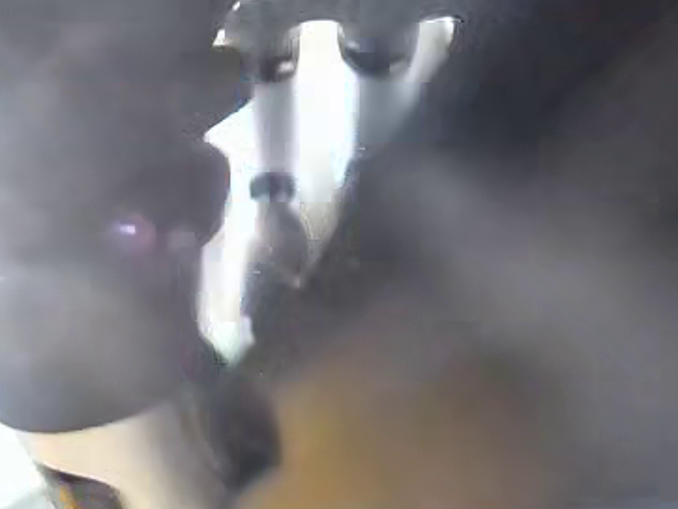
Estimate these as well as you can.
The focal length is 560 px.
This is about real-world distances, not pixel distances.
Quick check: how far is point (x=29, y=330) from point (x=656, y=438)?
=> 10.9 cm
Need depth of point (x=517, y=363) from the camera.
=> 7.1 cm
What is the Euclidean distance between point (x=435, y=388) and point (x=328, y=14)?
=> 5.4 cm
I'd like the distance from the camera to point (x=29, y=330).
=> 11.2 cm
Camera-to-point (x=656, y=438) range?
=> 6.3 cm
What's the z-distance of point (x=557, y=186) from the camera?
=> 7.2 cm
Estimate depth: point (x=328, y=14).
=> 7.9 cm
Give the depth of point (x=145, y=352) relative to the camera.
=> 12.5 cm
